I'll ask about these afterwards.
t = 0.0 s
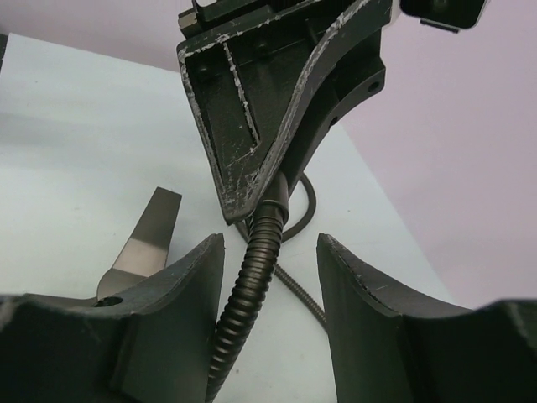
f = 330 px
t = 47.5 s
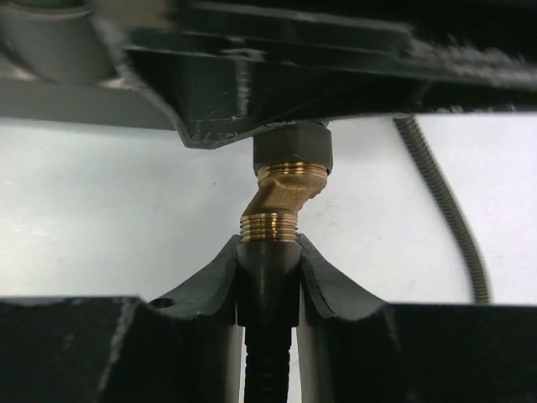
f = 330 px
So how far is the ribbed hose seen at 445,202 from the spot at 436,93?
0.224 m
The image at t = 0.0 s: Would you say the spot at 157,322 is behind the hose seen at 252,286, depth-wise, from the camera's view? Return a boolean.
False
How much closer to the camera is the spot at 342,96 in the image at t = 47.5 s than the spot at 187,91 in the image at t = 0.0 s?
0.071 m
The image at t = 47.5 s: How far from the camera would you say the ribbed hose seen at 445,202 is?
0.268 m
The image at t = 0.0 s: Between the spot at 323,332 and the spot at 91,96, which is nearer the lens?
The spot at 323,332
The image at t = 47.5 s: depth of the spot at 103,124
0.146 m
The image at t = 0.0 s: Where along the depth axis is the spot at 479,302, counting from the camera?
0.572 m
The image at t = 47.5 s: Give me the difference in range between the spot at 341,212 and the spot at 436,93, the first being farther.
0.154 m
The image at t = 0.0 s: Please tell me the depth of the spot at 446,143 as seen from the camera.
0.628 m
